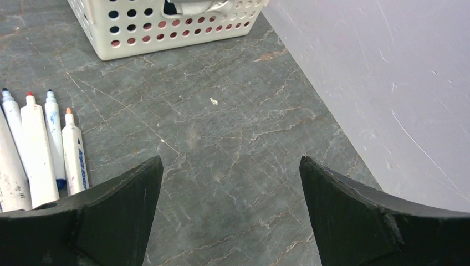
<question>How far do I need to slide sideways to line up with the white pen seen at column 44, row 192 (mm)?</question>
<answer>left 114 millimetres</answer>
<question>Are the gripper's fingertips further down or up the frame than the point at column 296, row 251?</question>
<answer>up</answer>
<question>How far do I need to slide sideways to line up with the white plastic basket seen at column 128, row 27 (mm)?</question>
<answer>left 93 millimetres</answer>
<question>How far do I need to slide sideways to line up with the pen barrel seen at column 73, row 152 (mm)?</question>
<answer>left 115 millimetres</answer>
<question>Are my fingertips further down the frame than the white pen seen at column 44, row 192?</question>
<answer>no</answer>
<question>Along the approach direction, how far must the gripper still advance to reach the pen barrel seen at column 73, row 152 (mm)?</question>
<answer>17 millimetres</answer>
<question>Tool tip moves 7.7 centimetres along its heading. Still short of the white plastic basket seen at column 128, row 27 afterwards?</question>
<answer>yes</answer>
